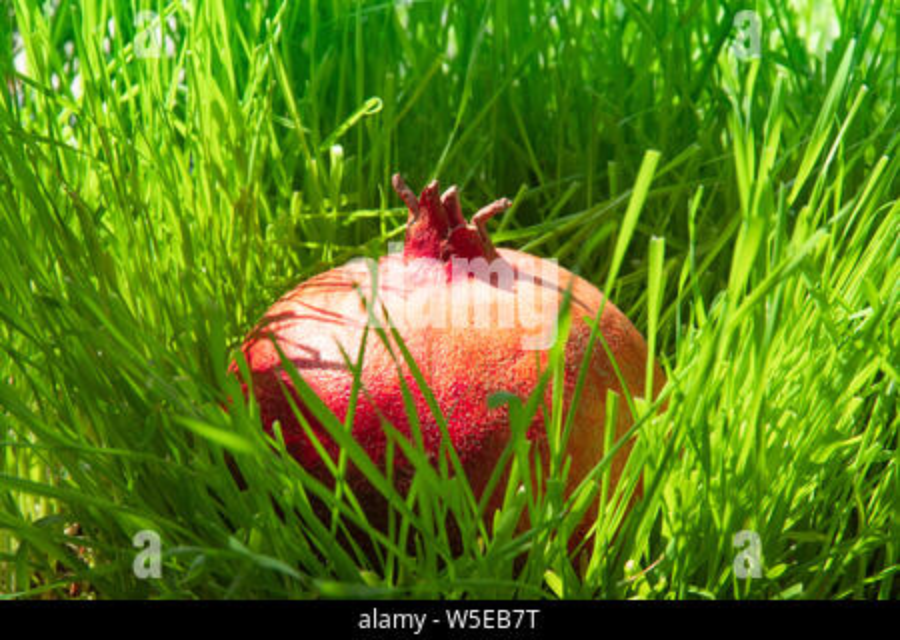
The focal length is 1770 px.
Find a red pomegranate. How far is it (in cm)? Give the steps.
Location: (451, 349)
Opposite edges: (243, 349), (643, 349)
Size in the image = 643 - 243 = 400 px
Actual size ≈ 8.9 cm
Distance = focal length * actual size / size in the image = 1770 * 8.9 / 400 = 39.4 cm
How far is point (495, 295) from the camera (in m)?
0.397
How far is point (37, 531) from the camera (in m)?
0.373
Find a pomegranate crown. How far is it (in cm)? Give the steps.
Location: (445, 225)
Opposite edges: (395, 189), (493, 243)
Size in the image = sqrt((493 - 395)^2 + (243 - 189)^2) = 112 px
Actual size ≈ 2.6 cm
Distance = focal length * actual size / size in the image = 1770 * 2.6 / 112 = 41.1 cm
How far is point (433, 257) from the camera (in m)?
0.408
